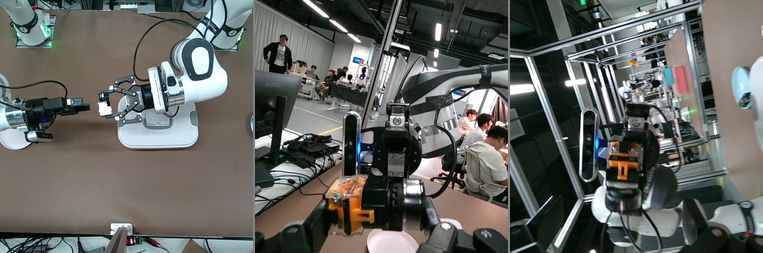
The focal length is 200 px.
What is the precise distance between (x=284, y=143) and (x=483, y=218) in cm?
114.2

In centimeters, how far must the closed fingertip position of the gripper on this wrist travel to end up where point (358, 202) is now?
3.7

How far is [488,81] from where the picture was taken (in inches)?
15.65

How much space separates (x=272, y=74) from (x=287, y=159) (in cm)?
41.5

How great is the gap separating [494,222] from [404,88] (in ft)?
3.293

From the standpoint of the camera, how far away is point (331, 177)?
1034mm

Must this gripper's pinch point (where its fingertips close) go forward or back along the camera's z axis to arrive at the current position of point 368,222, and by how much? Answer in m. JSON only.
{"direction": "back", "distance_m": 0.033}

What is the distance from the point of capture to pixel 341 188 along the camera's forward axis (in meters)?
0.142

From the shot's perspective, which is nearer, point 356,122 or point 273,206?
point 356,122

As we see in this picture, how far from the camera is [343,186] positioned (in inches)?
5.66

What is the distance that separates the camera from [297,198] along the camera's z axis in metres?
0.799

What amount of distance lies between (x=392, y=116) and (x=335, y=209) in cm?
8.9

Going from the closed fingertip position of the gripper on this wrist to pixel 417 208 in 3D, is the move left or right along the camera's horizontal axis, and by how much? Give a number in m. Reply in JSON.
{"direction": "right", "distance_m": 0.027}

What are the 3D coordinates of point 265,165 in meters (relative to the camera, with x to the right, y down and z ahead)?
(-0.523, 0.178, 0.938)

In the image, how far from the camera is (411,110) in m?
0.391

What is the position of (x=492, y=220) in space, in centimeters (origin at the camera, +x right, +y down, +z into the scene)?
(58.7, 49.5, 104.3)

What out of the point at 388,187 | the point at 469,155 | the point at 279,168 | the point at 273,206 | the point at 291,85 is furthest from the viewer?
the point at 469,155

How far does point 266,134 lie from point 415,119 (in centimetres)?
88.7

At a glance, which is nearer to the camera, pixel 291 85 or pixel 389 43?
pixel 291 85

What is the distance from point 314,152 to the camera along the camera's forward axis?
1155mm

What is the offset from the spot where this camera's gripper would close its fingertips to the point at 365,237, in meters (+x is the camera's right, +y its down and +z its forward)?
(-0.050, 0.319, 0.536)

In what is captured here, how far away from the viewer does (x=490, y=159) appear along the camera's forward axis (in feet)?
6.701

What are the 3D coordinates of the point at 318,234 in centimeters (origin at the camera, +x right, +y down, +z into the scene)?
(-3.9, 6.8, 12.8)

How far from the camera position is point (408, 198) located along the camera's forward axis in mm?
133

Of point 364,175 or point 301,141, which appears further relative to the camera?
point 301,141

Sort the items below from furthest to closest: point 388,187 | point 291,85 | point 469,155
point 469,155 → point 291,85 → point 388,187

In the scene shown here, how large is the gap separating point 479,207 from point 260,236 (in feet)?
4.230
